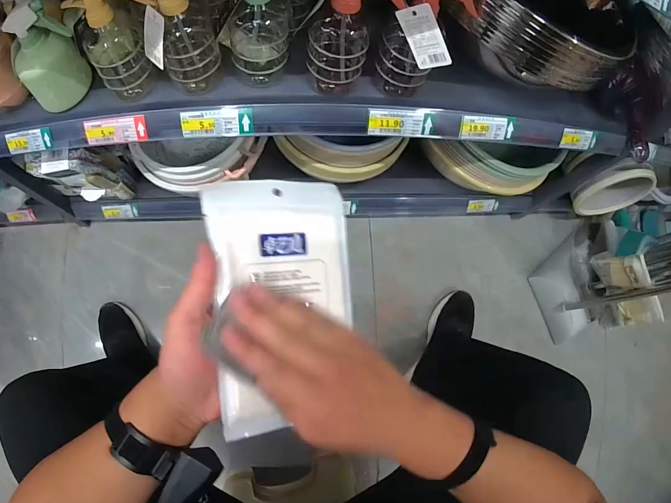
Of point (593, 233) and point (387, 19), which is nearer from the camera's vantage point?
point (387, 19)

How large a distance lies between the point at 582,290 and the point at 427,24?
0.92m

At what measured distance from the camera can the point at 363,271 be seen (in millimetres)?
934

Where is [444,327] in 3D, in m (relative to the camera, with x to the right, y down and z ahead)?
(0.265, 0.184, 0.874)

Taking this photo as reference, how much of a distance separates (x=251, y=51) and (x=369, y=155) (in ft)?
0.99

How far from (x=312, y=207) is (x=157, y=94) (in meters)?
0.29

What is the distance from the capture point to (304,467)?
3.027 ft

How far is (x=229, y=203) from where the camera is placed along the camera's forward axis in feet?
0.97

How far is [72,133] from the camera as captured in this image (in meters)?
0.49

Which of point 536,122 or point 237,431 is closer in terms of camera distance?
point 237,431

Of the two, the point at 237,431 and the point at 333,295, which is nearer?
the point at 237,431

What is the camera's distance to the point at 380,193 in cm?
85.9

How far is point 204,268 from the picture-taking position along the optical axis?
0.28 m

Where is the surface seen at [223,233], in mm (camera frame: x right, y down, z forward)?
(-88, -14, 287)

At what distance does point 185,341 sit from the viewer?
0.845 ft

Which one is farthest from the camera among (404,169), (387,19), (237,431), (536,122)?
(404,169)

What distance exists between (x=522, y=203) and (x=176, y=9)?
927 mm

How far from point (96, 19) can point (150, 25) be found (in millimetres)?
66

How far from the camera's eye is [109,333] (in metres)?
0.77

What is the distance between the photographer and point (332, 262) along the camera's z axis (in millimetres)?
345

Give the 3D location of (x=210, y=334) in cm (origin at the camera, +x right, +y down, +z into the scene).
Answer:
(-9.0, 6.3, 26.3)

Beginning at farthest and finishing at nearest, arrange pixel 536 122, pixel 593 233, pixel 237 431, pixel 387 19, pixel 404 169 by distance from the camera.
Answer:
1. pixel 593 233
2. pixel 404 169
3. pixel 536 122
4. pixel 387 19
5. pixel 237 431

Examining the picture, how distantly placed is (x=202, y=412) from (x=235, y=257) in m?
0.13
